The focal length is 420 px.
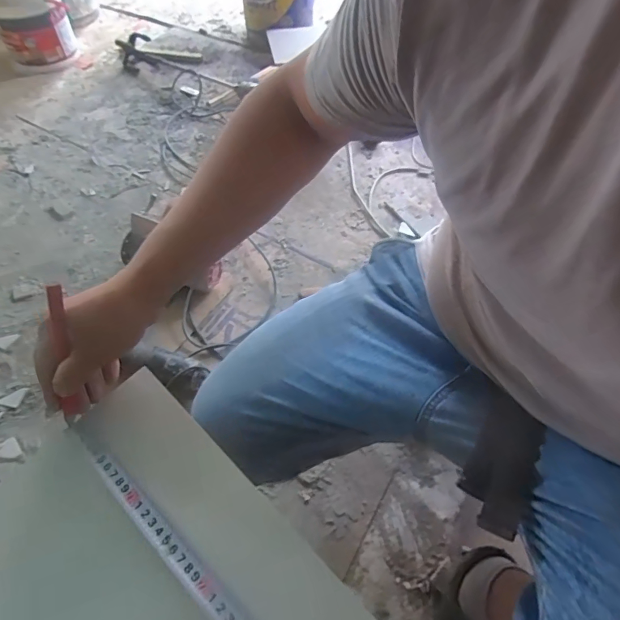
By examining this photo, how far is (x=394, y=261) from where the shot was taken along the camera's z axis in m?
0.505

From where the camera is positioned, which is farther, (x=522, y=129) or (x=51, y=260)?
(x=51, y=260)

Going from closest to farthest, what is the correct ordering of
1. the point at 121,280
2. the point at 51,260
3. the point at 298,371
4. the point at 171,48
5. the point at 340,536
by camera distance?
the point at 121,280, the point at 298,371, the point at 340,536, the point at 51,260, the point at 171,48

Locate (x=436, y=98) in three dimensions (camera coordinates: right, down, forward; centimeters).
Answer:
(6.9, -11.5, 22.4)

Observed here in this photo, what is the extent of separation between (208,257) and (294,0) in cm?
139.4

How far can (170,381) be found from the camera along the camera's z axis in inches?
28.89

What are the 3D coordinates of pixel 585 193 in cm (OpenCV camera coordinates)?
(12.4, -5.3, 19.2)

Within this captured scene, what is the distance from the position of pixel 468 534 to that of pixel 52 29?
6.122ft

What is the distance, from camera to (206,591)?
346mm

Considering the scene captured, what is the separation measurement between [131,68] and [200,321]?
111.5 cm

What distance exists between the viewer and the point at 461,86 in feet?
0.695

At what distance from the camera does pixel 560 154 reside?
19.3 cm

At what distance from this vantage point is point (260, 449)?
475 mm

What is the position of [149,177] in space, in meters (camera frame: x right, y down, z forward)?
(-0.443, -0.366, 1.115)

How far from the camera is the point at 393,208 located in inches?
42.18

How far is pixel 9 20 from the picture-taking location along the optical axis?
126.5 cm

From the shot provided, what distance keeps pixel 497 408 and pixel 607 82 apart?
10.87 inches

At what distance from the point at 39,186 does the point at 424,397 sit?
1138mm

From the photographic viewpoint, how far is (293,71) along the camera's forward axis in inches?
14.65

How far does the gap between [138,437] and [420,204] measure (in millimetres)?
906

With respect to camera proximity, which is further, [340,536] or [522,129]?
[340,536]

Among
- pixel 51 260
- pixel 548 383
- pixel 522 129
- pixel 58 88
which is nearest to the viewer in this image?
pixel 522 129

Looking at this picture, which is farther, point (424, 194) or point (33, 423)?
point (424, 194)
